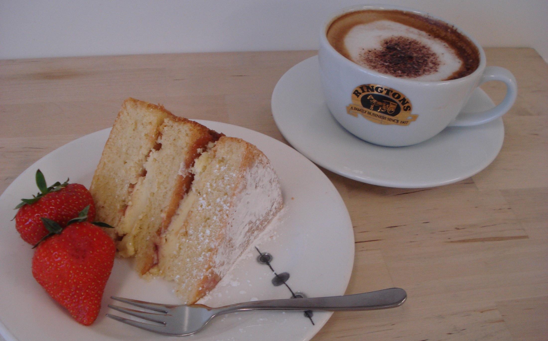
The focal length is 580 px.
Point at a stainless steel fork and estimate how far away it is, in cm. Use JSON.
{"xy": [203, 314], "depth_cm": 28.1}
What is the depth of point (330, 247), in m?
0.308
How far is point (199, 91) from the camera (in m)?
0.445
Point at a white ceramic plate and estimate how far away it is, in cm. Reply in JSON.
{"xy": [378, 159], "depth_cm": 37.1}
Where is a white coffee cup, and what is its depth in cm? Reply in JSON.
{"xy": [407, 92], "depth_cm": 34.1}
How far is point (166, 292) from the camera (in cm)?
30.3
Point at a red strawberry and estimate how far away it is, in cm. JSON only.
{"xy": [75, 266], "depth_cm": 27.6}
